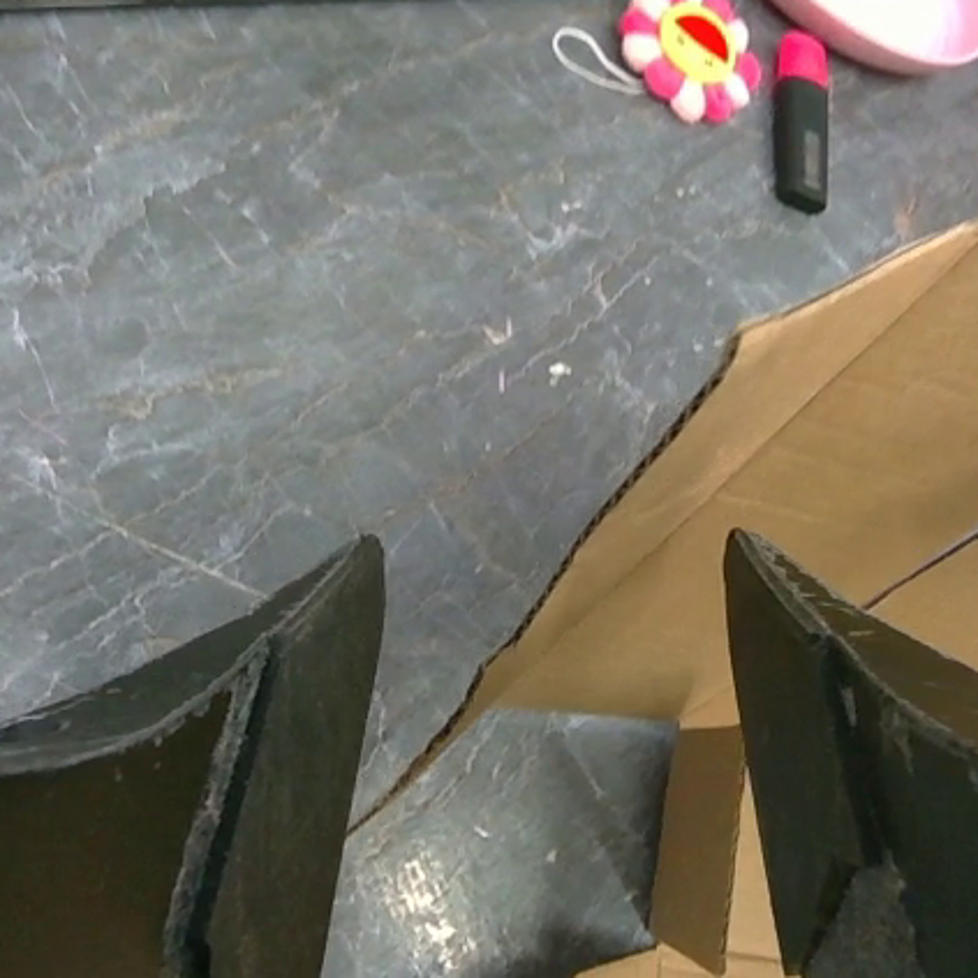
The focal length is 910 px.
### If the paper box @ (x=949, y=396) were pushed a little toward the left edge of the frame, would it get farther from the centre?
No

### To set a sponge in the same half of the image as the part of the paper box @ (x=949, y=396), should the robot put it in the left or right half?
Right

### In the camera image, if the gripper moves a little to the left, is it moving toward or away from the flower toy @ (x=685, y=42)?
Away from

